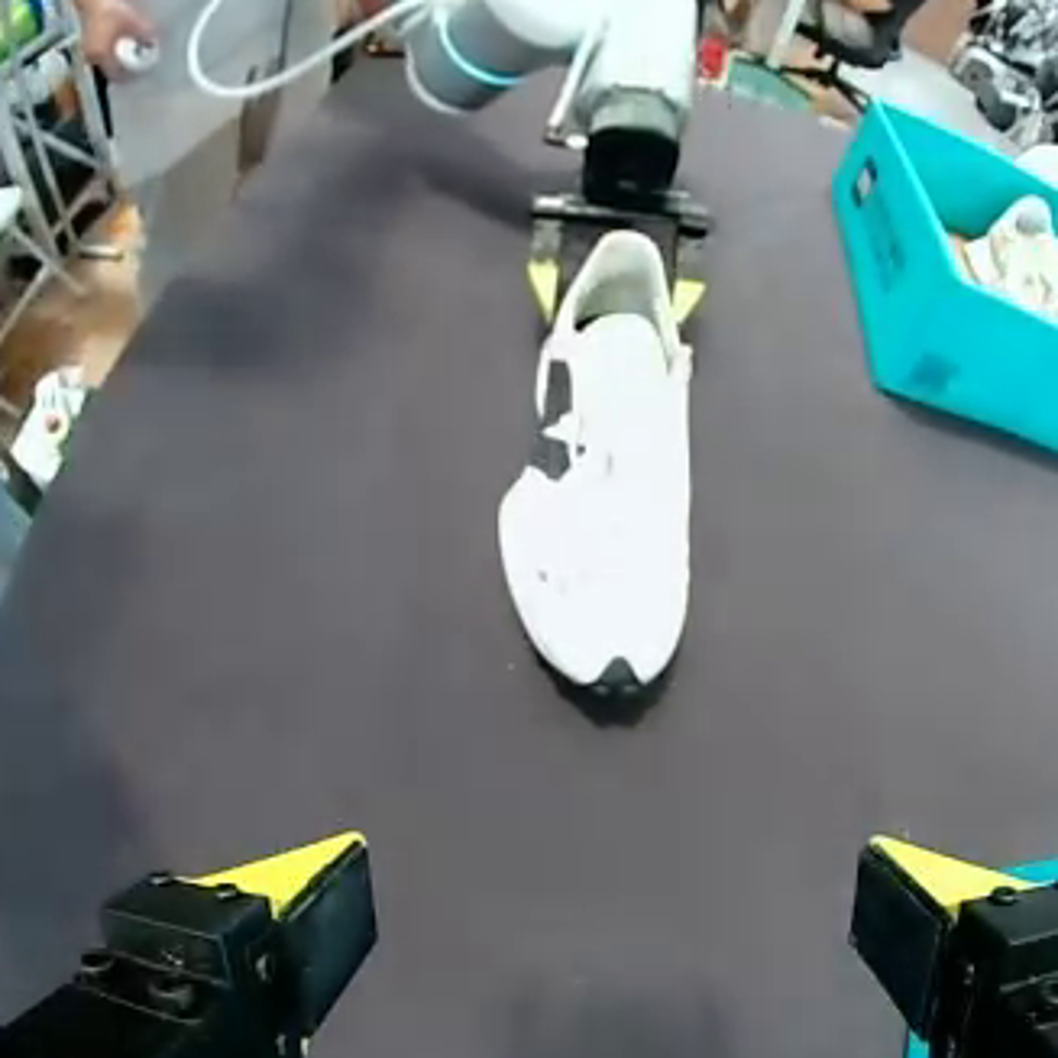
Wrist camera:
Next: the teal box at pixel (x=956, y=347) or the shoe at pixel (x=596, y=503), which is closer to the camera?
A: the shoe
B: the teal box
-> A
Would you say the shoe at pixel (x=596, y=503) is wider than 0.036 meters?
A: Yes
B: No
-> A
